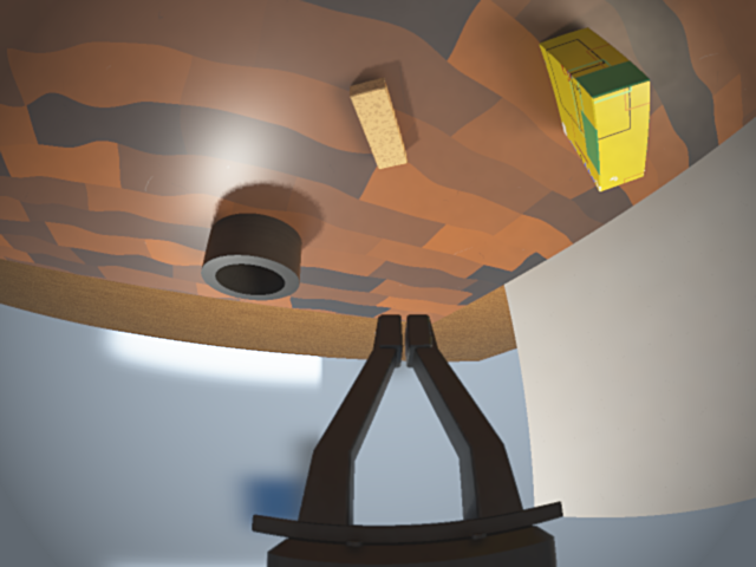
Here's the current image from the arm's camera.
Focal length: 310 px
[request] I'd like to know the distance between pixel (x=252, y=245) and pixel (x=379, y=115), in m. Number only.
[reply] 0.16
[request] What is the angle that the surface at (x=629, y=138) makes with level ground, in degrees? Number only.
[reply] 0
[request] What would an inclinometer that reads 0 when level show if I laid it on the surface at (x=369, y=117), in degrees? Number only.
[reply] 0
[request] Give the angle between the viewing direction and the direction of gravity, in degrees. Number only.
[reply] 65
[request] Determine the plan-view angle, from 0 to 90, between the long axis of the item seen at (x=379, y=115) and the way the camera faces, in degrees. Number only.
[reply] 13
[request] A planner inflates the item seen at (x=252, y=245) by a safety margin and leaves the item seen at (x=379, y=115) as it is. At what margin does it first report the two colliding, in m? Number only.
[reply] 0.12
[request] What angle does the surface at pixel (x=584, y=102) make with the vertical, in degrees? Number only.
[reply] 0
